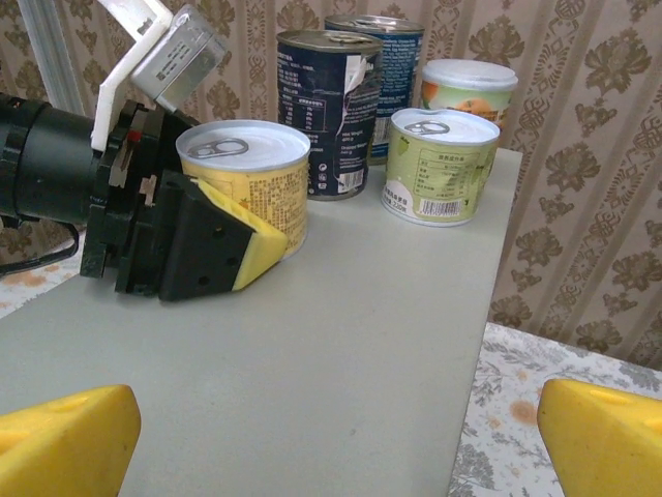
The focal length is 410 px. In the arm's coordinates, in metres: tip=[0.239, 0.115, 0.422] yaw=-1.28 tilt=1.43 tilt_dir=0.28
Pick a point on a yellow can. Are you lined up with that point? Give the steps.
Yellow can: pixel (246, 171)
Spot straight below the gripper: below the picture
Error right in the picture ≈ -0.044 m
Error up in the picture ≈ 0.132 m
Picture right, in the arm's axes = (cos(yaw), sin(yaw)) = (cos(-1.28), sin(-1.28)) = (0.287, -0.958)
Picture up, in the arm's axes = (-sin(yaw), cos(yaw)) = (0.958, 0.287)
Move = error right × picture right + error up × picture up = -0.044 × (0.287, -0.958) + 0.132 × (0.958, 0.287) = (0.114, 0.080) m
Goal = tip + move = (0.239, 0.115) + (0.114, 0.080) = (0.353, 0.195) m
Length of the move = √(0.114² + 0.080²) = 0.139 m
Lined up (within 0.02 m)? 0.139 ≥ 0.02, so no
